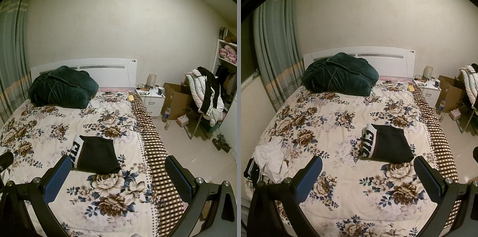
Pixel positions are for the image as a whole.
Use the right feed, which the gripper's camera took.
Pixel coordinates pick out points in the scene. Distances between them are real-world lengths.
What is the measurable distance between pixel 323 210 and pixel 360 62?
4.885ft

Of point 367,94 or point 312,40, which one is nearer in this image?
point 367,94

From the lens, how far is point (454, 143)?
1.192 m

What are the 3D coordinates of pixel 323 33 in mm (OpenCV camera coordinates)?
(-570, -1305, 1299)

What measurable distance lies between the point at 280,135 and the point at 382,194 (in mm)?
872

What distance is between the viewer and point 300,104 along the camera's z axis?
3.588 ft

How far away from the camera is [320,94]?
1.203 m

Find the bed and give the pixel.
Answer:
(339, 113)

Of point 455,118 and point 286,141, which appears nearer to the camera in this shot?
point 286,141

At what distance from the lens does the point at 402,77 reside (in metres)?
1.610

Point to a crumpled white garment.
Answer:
[272,160]

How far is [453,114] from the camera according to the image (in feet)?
4.859

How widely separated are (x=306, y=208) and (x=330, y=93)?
109.8cm

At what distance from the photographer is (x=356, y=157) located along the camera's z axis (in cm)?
65.0

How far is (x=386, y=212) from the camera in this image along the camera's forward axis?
0.398 meters

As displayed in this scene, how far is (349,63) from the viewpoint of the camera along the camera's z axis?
1.244m

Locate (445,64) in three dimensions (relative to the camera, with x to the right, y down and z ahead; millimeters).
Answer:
(1500, -1013, 1409)

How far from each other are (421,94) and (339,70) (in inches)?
39.11

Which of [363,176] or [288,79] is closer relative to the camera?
[363,176]
